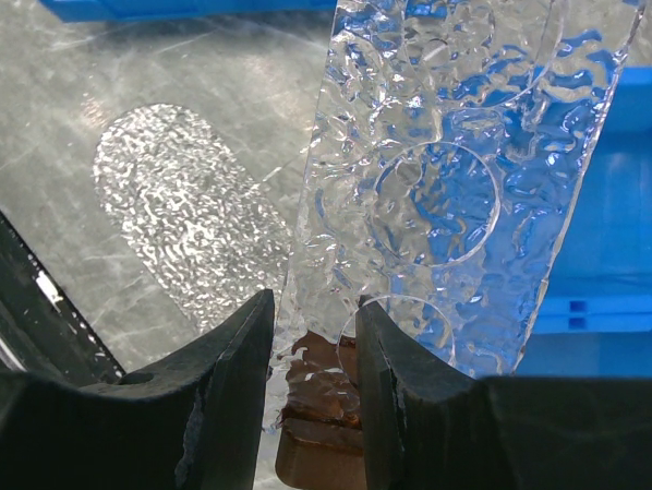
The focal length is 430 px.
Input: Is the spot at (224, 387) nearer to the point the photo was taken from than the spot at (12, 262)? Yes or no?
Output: yes
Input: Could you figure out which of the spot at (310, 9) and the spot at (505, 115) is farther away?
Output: spot at (310, 9)
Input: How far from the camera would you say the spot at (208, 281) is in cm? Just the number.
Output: 36.7
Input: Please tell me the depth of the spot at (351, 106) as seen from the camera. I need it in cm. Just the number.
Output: 13.5
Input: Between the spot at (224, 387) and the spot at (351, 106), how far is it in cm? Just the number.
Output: 9.2
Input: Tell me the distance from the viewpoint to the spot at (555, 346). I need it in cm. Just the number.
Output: 37.1
